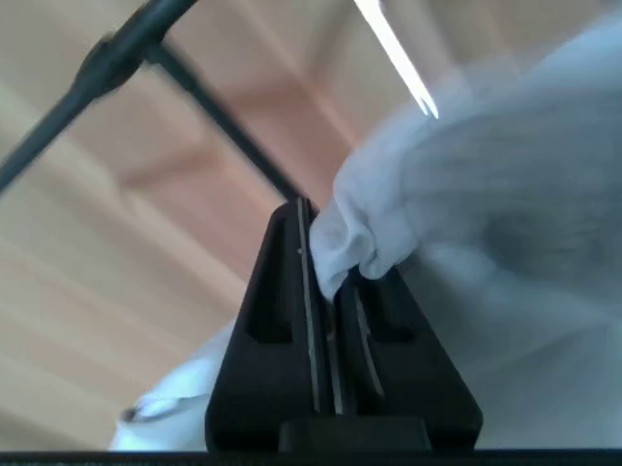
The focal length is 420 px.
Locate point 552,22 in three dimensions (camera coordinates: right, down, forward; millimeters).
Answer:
(274, -240, 495)

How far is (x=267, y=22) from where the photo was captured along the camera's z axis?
488mm

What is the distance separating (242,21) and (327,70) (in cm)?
11.3

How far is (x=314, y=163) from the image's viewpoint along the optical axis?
0.588 metres

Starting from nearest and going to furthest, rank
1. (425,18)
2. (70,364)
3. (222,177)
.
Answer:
(425,18) < (222,177) < (70,364)

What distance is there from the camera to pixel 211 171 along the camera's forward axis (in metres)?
0.598

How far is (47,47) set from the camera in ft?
1.538

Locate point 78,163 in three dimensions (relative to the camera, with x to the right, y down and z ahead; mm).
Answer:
(-323, -96, 562)

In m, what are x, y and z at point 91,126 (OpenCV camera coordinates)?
(-0.284, -0.138, 0.525)

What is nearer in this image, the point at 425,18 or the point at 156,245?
the point at 425,18

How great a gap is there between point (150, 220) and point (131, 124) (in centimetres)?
15.7

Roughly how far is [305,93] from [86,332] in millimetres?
600

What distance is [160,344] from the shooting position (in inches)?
32.53

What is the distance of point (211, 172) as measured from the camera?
0.599 m

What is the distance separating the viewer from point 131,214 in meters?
0.624

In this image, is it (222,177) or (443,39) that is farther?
(222,177)

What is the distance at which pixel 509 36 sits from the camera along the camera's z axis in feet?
1.740

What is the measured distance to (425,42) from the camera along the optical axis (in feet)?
1.494

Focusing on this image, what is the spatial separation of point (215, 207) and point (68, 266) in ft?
0.912

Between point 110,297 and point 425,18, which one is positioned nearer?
point 425,18

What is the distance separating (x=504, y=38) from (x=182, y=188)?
46.4cm

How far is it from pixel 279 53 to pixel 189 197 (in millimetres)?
238

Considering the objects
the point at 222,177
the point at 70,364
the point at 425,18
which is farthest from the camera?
the point at 70,364
